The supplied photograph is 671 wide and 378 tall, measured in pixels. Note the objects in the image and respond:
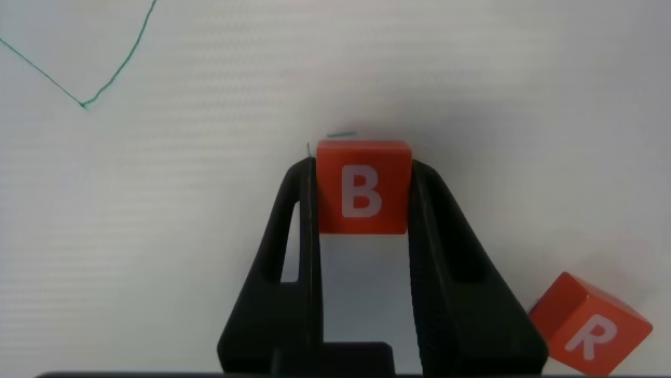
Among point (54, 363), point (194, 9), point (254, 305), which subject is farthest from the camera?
point (54, 363)

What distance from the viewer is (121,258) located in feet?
0.431

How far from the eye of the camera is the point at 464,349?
0.063 m

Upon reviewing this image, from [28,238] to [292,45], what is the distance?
123 mm

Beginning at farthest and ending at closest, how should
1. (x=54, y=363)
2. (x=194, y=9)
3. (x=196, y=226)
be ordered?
(x=54, y=363) > (x=196, y=226) > (x=194, y=9)

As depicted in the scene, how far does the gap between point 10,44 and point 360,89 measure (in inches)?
4.41

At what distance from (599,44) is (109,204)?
16.8cm

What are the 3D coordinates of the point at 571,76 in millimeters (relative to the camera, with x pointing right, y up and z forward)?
(72, 34, 106)

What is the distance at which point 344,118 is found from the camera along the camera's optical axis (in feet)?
0.368

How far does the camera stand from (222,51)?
107 millimetres

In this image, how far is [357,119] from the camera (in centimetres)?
11.2

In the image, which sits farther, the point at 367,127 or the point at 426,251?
the point at 367,127

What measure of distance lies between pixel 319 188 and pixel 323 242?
2.8cm

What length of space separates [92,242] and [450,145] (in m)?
0.135

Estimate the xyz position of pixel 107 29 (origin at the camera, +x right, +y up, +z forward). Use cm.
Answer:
(-7.1, 4.9, 10.5)

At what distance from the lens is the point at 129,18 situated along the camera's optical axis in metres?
0.104

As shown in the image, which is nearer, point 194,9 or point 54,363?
point 194,9

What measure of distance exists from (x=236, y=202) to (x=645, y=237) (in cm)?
14.4

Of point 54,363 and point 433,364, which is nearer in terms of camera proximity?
point 433,364

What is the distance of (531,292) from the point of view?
13.2 centimetres

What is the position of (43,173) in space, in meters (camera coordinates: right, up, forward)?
(-0.104, 0.006, 0.121)

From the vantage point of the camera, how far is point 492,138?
113 millimetres

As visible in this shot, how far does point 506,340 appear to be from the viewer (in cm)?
6.5
